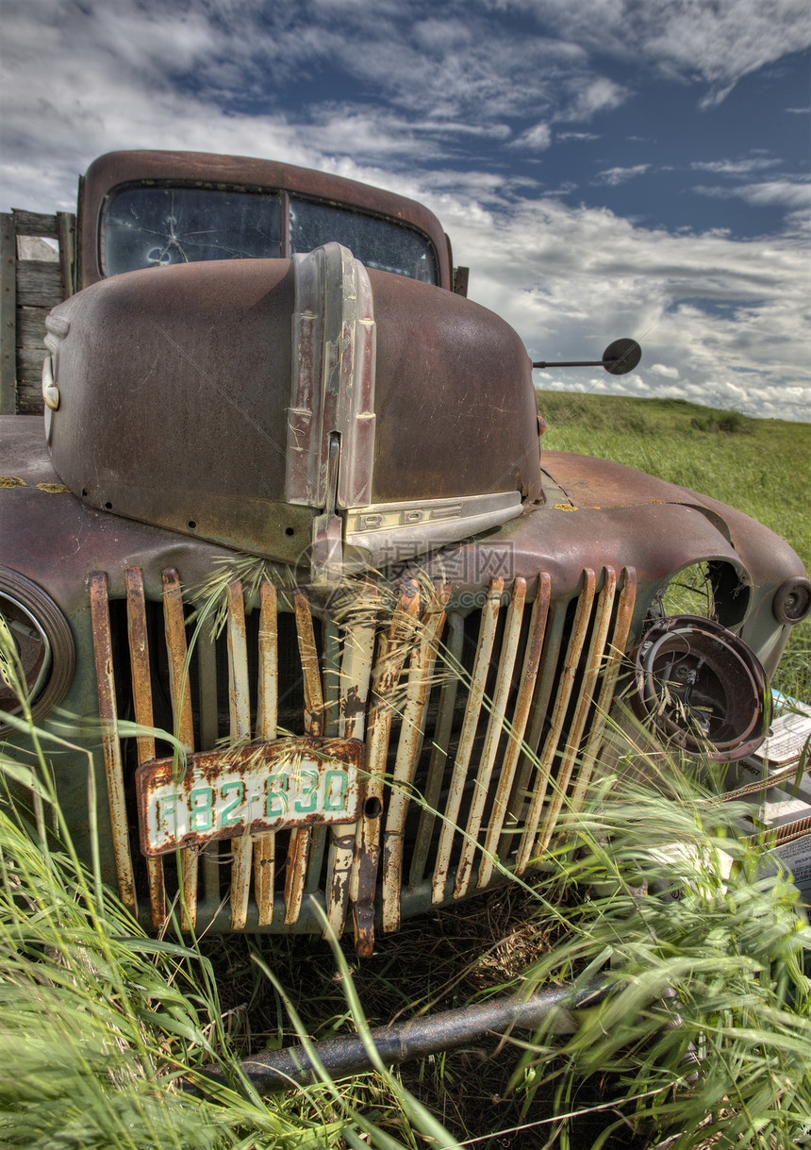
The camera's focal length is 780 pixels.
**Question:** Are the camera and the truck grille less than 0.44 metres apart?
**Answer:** no

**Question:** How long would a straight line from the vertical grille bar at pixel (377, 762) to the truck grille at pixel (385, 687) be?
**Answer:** It comes to 0.11 metres.

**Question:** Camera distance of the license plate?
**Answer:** Roughly 1.03 metres.

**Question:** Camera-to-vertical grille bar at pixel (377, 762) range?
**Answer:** Estimated at 1.10 metres.

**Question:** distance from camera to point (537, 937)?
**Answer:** 1.43 metres or so.

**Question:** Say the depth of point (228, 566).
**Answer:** Maybe 1.05 metres.

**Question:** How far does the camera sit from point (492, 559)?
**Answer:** Its depth is about 1.17 metres.

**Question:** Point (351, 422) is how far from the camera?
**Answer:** 1.02 metres, roughly.

